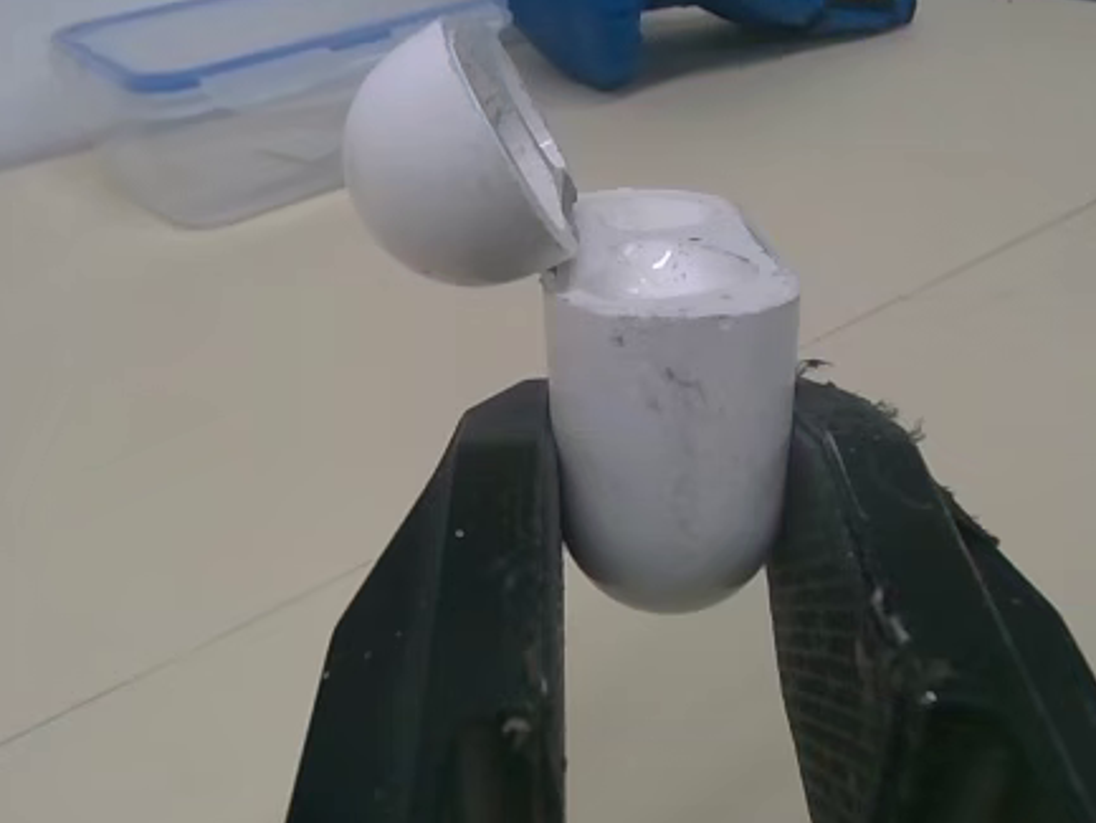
* **width of the lid at 439,158:** 1.6 centimetres
